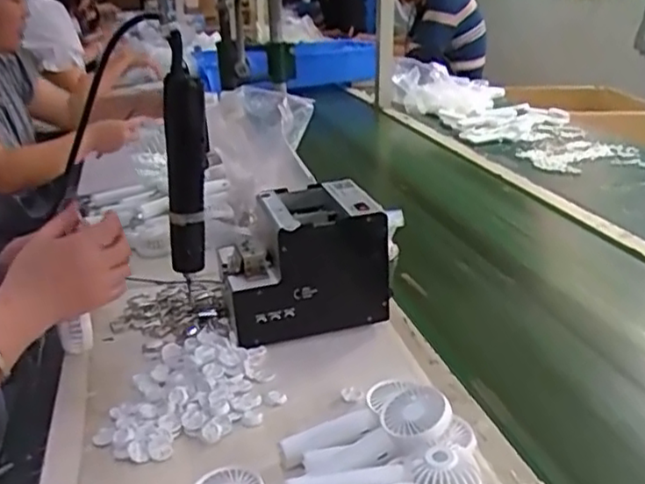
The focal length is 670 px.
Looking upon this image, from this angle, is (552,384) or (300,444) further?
(552,384)

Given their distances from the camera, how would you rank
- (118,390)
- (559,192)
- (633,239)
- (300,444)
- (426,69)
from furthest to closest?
(426,69) → (559,192) → (633,239) → (118,390) → (300,444)

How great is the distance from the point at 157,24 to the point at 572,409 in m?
0.56

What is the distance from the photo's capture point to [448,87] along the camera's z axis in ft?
6.70

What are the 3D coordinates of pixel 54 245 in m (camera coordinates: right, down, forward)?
(-0.247, 0.003, 0.617)

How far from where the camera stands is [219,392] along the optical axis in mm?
660

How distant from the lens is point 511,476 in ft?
1.90

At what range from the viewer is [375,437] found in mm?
545

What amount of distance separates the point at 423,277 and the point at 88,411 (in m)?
0.47

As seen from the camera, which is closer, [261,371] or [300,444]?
[300,444]

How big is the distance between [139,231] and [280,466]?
0.58m

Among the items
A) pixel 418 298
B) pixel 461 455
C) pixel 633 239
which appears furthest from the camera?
pixel 633 239

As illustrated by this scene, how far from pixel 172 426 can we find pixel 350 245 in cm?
26.3

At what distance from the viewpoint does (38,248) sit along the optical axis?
1.997 ft

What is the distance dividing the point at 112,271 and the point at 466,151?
3.614ft

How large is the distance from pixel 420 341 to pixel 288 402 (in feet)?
0.63

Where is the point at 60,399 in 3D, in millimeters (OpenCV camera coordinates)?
(-267, 161, 683)

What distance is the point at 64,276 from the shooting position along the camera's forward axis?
62.7cm

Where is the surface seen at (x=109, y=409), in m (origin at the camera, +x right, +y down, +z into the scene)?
(-0.205, 0.162, 0.645)

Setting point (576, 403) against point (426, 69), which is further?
point (426, 69)

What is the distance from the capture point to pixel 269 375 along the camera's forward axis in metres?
0.70

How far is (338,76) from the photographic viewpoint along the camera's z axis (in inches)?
88.19

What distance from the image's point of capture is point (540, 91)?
2313 millimetres
